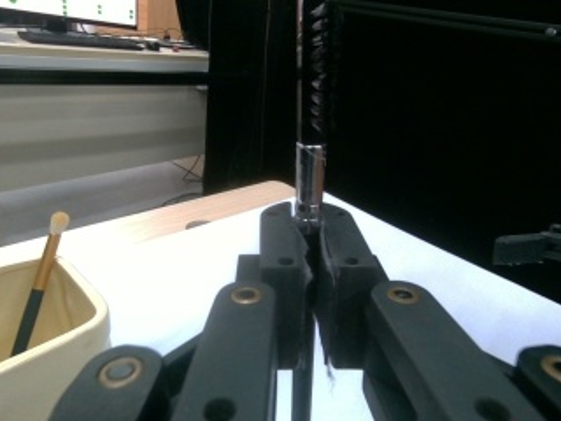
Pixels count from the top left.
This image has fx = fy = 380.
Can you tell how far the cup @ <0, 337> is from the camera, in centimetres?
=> ~22.6 cm.
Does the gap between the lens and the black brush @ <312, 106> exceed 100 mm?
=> Nope.
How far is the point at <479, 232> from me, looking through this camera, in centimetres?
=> ~111.5 cm.
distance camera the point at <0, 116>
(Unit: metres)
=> ~1.193 m.
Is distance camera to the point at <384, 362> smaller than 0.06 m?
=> Nope.
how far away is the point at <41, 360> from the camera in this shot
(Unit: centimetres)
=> ~17.1 cm.
